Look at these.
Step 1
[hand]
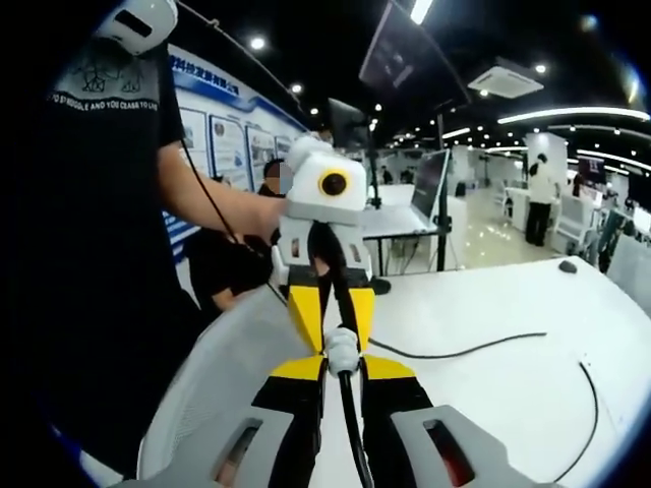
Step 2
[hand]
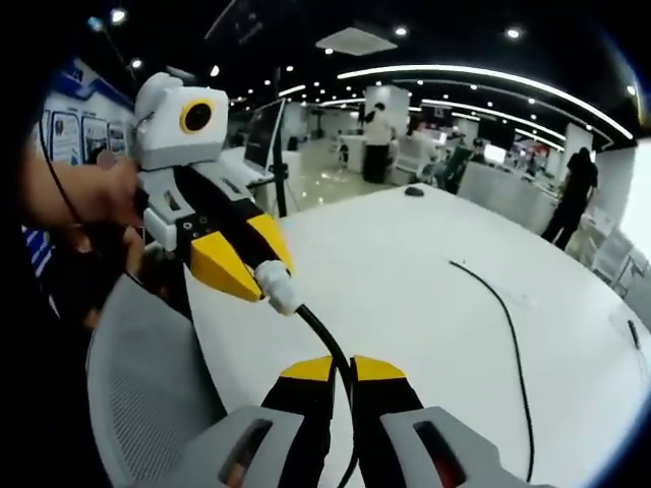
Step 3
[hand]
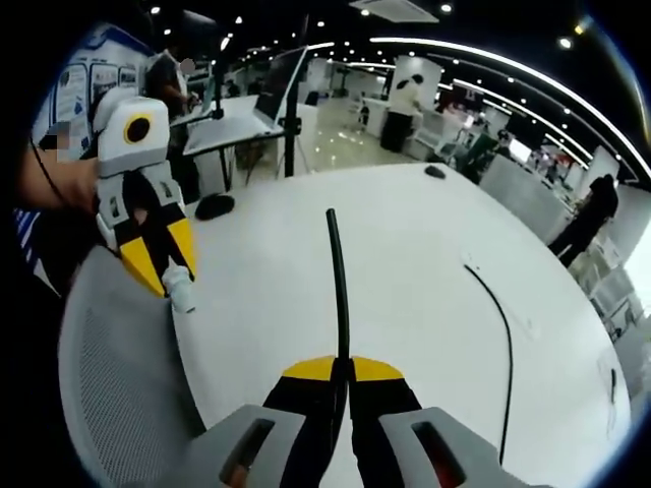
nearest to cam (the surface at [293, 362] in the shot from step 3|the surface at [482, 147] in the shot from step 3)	the surface at [293, 362] in the shot from step 3
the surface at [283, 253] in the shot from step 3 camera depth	0.4 m
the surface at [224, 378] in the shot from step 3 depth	0.2 m
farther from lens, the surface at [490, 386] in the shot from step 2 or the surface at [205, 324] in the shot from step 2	the surface at [205, 324] in the shot from step 2
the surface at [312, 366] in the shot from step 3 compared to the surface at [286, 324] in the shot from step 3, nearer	the surface at [312, 366] in the shot from step 3
